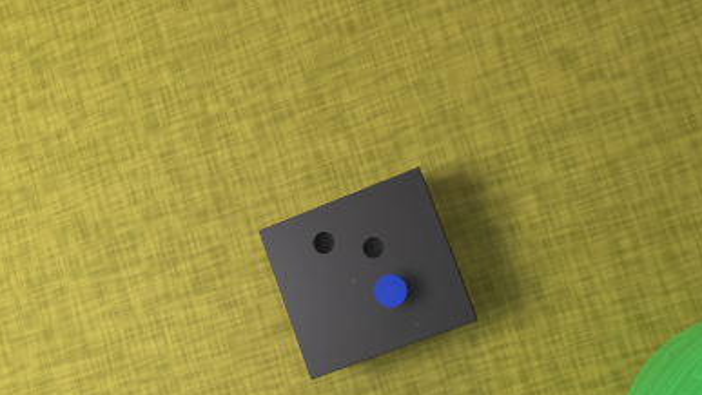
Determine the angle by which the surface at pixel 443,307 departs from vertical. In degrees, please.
90
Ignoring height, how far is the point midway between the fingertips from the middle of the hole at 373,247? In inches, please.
2
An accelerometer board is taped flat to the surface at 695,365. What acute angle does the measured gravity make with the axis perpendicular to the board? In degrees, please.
88
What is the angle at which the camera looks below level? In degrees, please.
77
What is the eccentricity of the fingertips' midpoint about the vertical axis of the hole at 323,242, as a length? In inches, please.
3
